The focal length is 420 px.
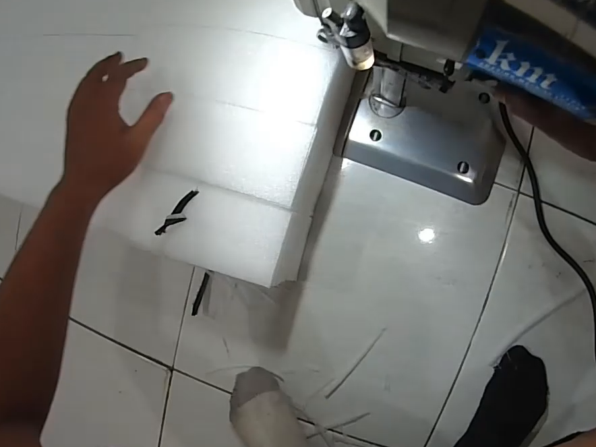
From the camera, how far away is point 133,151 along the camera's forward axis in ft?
1.21

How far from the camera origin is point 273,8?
1.387 feet

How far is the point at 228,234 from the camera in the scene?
43.5 cm

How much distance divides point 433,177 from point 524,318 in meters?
0.23

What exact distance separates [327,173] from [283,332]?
0.741 feet

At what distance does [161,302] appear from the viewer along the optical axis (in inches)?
23.54

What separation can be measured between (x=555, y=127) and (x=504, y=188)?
0.830 ft

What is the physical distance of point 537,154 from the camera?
0.49 metres

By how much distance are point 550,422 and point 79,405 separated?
2.604 feet

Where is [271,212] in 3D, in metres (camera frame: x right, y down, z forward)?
(-0.028, -0.011, 0.424)

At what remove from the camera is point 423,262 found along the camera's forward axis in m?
0.53

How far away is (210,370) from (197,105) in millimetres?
384

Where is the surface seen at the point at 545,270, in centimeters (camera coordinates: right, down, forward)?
(33.3, 5.5, 48.3)

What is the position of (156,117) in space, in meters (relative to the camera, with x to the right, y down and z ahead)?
(-0.138, -0.106, 0.380)

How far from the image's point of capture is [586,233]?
476mm

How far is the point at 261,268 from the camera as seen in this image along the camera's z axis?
42.8 cm

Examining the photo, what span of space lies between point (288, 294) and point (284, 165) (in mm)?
212

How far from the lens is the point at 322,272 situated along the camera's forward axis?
549mm
